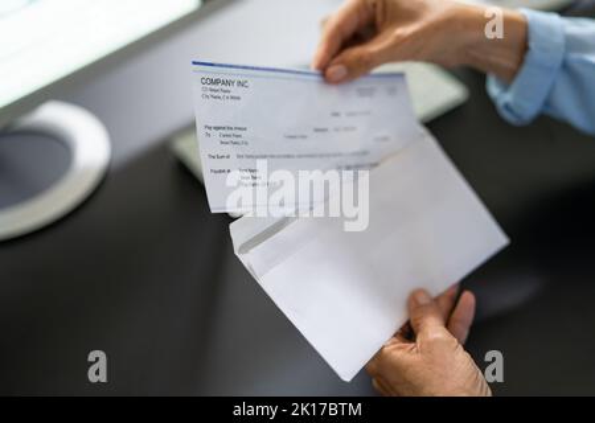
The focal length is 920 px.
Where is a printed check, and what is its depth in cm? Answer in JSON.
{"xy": [294, 123], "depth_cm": 64.7}
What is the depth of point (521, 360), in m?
0.67
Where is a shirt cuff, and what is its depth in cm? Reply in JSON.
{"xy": [532, 70], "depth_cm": 73.8}
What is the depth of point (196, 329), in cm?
69.2
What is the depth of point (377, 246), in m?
0.67
